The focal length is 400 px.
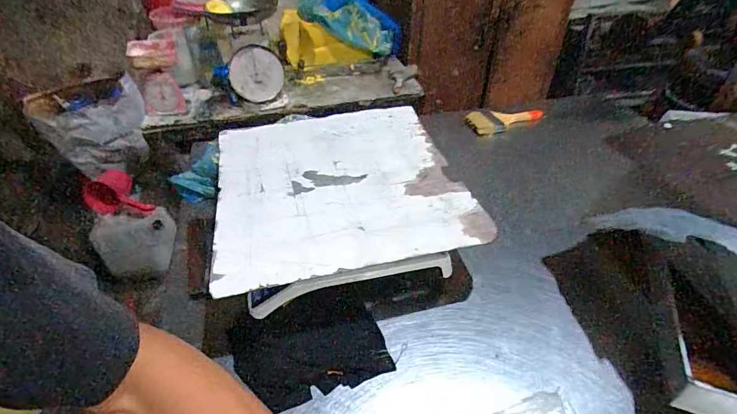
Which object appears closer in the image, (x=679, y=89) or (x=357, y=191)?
(x=357, y=191)

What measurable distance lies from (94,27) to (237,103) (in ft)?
3.158

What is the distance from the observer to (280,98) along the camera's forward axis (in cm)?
139.8

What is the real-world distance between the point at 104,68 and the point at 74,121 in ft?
0.940

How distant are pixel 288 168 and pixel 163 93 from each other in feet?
2.836

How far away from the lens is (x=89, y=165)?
1.748 metres

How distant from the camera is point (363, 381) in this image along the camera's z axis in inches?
22.22

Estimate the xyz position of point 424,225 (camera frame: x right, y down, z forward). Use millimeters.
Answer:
(86, 28, 616)

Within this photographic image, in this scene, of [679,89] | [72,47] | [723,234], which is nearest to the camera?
[723,234]

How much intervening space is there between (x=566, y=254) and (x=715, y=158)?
24.5 cm

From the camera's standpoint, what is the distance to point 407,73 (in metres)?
1.408

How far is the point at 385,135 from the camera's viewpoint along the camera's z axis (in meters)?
0.820

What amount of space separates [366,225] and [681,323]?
0.426 meters

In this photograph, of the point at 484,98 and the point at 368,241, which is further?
the point at 484,98

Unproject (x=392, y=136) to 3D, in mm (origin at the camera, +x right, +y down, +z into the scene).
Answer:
(48, -143, 815)

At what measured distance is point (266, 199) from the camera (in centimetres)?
68.1

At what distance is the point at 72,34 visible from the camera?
181.8cm

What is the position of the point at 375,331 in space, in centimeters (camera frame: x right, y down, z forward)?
(1.0, 18.4, 59.5)

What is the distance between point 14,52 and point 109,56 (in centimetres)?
38.5

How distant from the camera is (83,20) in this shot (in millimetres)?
1808

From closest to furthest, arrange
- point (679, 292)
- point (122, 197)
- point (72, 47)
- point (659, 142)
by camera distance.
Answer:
point (679, 292)
point (659, 142)
point (122, 197)
point (72, 47)

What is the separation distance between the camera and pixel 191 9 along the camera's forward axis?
1.463 m

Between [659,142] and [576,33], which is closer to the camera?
[659,142]
